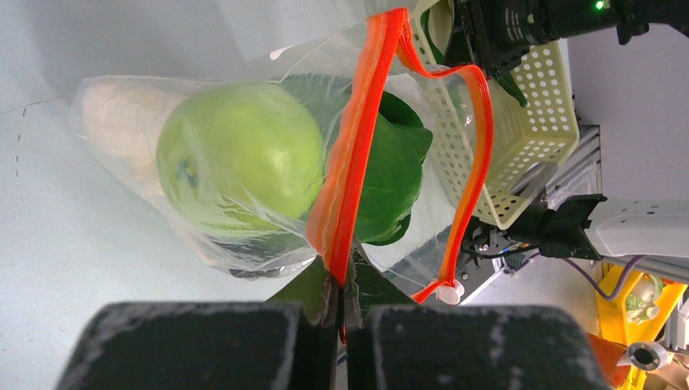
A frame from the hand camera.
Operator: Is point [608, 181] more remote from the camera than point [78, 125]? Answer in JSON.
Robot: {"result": true}
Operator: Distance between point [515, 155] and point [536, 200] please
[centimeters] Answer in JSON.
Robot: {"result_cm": 12.0}
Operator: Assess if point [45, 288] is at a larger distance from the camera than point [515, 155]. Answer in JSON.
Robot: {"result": false}
